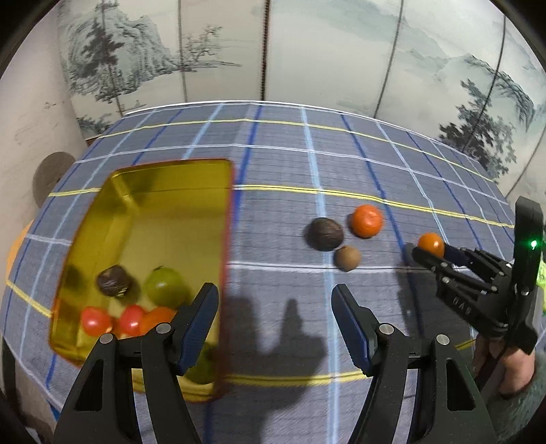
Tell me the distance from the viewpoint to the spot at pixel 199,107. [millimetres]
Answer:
Looks like 448 millimetres.
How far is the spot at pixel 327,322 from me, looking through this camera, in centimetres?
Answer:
17.4 centimetres from the camera.
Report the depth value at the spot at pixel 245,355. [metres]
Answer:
Looks like 0.153 metres.
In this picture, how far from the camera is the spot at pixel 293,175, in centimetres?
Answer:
Estimated at 29.0 centimetres.
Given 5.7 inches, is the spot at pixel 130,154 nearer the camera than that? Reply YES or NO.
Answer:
NO
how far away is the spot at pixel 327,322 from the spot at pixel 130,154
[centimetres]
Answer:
That's roughly 42.3 centimetres.
